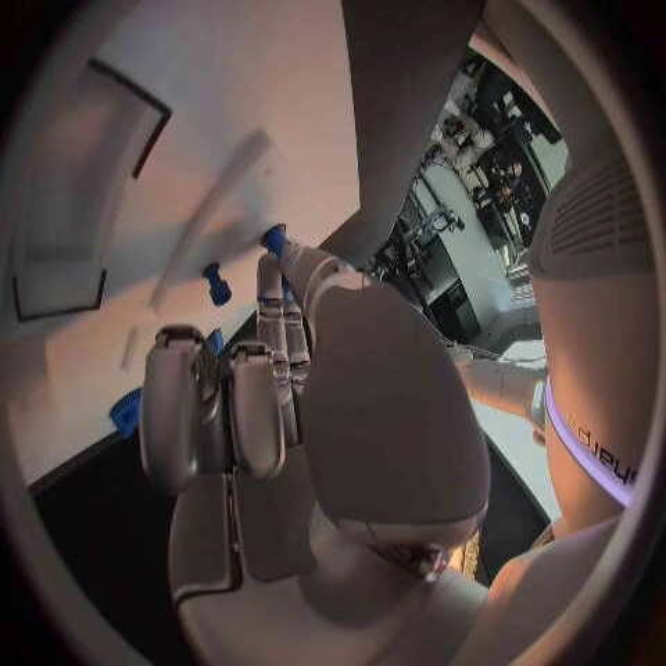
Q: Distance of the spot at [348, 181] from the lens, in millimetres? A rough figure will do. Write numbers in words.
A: one hundred forty-five millimetres
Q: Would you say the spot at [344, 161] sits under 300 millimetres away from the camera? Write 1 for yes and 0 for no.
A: 1
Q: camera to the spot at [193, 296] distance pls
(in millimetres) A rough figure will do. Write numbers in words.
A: one hundred thirteen millimetres
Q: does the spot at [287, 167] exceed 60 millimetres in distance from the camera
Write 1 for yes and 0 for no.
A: 1
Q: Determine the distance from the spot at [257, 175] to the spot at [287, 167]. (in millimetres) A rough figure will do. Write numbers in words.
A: twenty-one millimetres
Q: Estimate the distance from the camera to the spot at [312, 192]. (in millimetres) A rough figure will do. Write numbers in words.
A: one hundred twenty-six millimetres
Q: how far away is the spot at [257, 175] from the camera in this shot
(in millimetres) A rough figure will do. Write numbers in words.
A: seventy-eight millimetres
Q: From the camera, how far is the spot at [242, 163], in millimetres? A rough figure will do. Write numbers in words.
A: sixty-eight millimetres
